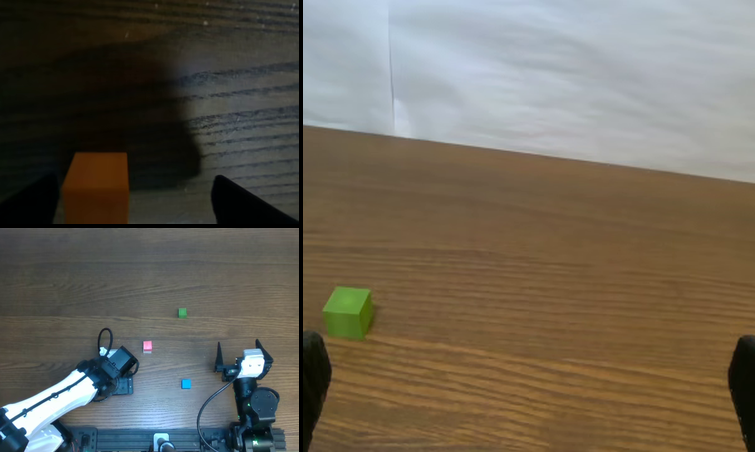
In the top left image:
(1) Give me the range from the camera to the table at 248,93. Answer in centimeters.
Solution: 9.8
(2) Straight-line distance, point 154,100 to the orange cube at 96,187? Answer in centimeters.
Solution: 4.4
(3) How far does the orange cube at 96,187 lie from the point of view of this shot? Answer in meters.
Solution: 0.073
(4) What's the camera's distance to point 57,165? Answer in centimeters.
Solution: 9.6
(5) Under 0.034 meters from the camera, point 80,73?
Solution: No.
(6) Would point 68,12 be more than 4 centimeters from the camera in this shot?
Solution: Yes.
